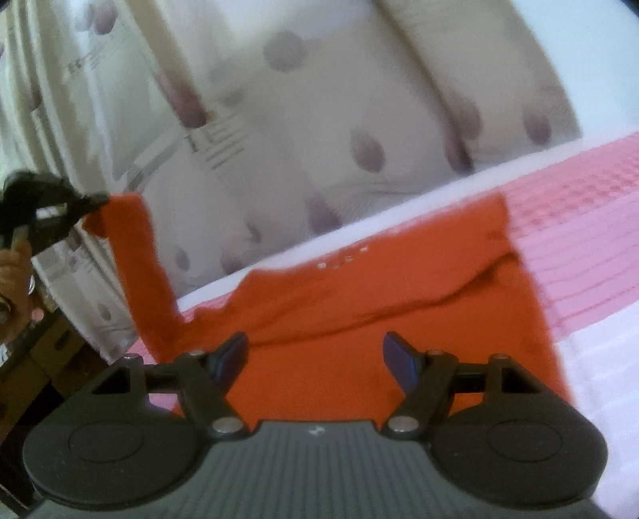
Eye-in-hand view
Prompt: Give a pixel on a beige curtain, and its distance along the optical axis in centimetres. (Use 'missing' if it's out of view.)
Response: (x=319, y=100), 45.0 cm

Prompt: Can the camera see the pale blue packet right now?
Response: Nope.

